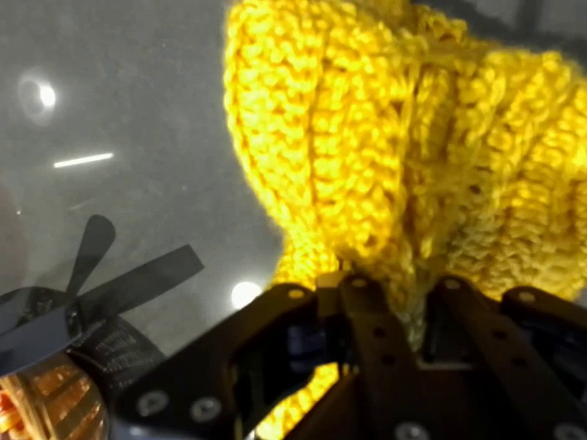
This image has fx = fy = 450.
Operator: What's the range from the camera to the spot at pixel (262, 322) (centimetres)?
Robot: It's roughly 10.8 cm from the lens.
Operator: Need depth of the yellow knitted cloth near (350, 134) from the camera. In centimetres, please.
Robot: 13.0 cm from the camera.
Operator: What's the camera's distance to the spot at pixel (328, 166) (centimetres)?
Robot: 13.3 cm from the camera.
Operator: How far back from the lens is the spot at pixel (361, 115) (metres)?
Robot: Roughly 0.128 m.
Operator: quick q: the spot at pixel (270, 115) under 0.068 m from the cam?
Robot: No
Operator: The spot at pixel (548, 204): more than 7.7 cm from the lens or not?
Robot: Yes
